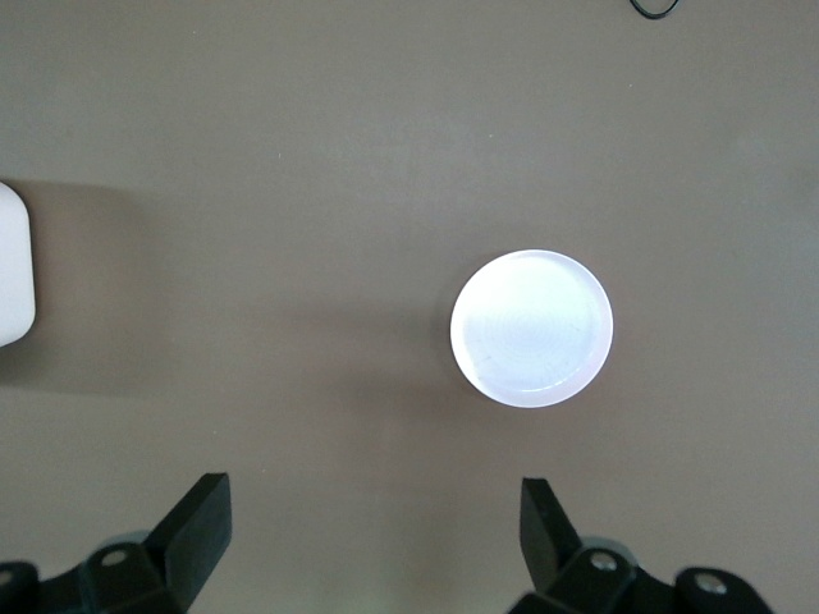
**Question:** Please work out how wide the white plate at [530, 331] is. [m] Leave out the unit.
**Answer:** 0.184

